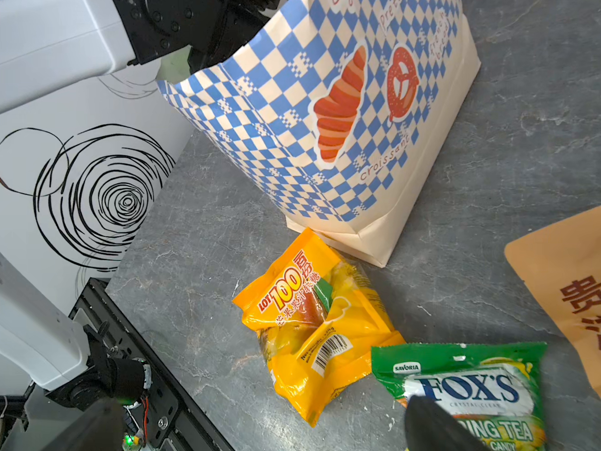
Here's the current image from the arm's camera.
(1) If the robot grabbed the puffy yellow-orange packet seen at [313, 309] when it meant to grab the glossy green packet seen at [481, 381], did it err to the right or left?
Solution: Left.
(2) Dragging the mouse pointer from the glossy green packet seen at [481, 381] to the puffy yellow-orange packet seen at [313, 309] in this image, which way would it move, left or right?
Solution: Left.
